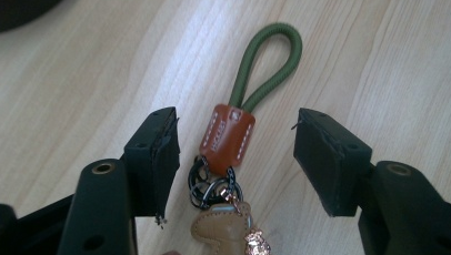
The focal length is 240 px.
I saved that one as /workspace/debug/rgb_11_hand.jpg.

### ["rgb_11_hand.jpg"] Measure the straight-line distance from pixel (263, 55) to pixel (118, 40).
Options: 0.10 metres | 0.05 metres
0.10 metres

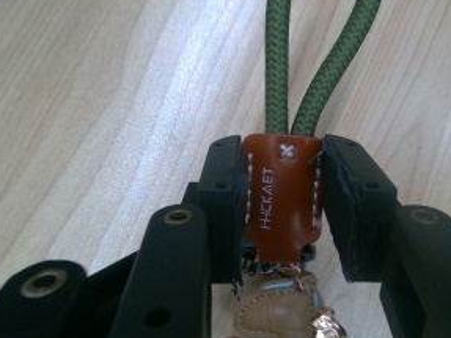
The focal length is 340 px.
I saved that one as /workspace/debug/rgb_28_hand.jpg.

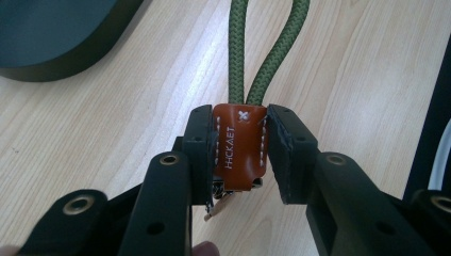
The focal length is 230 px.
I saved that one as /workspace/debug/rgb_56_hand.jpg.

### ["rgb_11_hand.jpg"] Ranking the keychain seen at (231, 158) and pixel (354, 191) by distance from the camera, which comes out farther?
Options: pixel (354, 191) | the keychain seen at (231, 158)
the keychain seen at (231, 158)

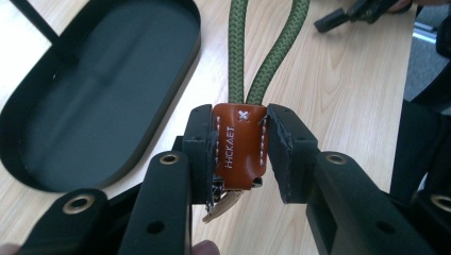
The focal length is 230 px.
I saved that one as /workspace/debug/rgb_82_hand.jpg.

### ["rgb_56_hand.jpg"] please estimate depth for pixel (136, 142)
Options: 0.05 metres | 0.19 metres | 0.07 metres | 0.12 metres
0.19 metres

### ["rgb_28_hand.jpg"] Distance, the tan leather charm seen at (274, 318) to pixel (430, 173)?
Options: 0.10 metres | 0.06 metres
0.10 metres

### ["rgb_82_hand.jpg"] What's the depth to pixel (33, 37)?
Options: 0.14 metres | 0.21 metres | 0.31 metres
0.31 metres

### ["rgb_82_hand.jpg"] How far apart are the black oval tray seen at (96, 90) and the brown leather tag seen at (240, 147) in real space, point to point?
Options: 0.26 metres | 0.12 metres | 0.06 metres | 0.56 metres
0.26 metres

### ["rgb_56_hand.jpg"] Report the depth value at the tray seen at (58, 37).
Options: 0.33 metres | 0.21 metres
0.21 metres

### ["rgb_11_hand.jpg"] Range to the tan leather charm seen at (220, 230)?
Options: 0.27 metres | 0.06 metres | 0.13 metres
0.13 metres

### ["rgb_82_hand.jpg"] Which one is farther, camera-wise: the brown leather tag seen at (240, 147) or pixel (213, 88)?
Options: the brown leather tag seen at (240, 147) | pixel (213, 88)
pixel (213, 88)

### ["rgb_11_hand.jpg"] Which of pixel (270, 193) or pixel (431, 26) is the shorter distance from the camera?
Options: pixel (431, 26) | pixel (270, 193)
pixel (270, 193)

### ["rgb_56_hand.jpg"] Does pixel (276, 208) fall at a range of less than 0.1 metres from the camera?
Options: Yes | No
No

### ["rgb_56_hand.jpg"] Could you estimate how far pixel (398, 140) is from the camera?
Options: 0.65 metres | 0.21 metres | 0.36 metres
0.21 metres

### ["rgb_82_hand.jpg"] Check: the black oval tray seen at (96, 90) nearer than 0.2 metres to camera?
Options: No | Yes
No

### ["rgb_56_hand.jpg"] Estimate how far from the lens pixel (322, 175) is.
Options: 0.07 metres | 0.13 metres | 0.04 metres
0.07 metres

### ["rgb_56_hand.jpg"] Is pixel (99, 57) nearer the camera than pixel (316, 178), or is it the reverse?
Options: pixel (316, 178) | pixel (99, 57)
pixel (316, 178)

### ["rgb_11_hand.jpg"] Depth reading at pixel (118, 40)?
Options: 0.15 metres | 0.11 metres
0.15 metres

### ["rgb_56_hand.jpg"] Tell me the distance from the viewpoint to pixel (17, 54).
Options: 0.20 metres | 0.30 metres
0.20 metres

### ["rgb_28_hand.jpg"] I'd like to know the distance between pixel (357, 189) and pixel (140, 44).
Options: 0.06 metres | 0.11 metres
0.11 metres

